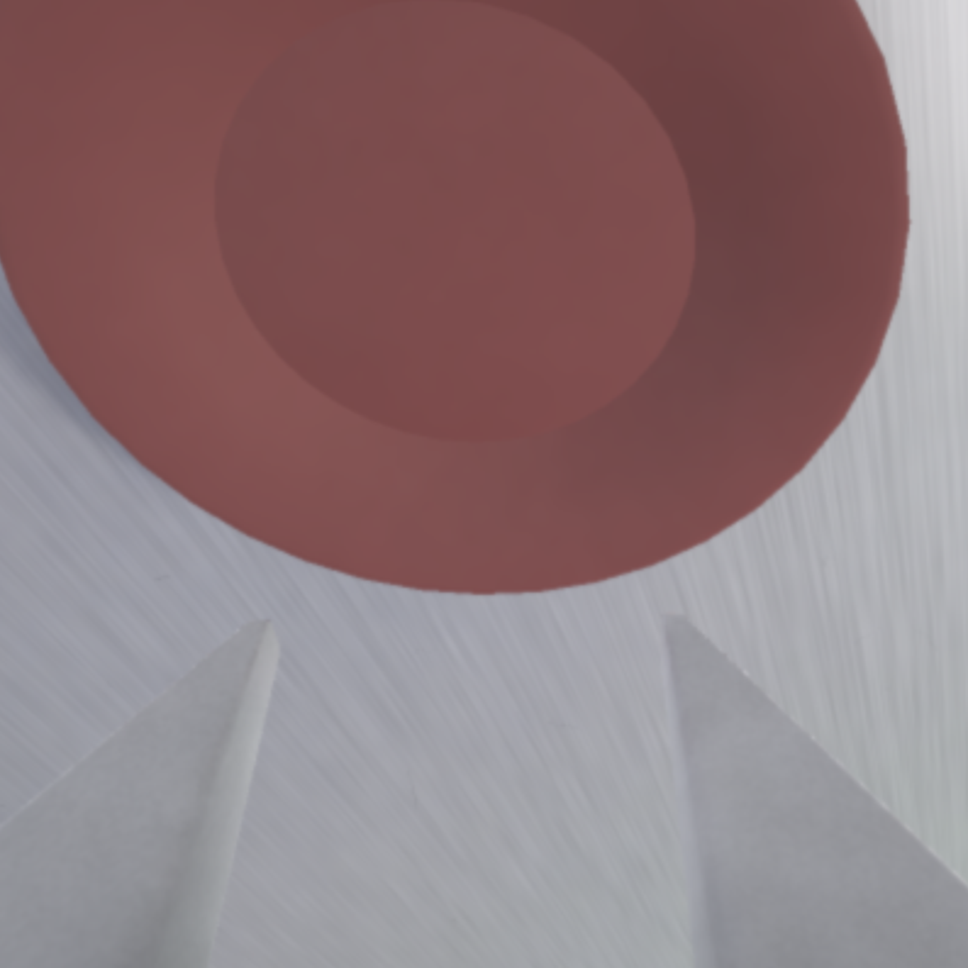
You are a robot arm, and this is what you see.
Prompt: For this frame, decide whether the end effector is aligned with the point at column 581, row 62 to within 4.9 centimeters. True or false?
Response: True.

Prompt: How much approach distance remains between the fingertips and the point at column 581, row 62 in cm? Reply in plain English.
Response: Close to 11.9 centimeters.

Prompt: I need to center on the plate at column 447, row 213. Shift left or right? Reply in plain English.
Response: That's left.

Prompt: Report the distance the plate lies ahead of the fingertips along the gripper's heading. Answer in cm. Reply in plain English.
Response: 12.1 centimeters along the approach axis.

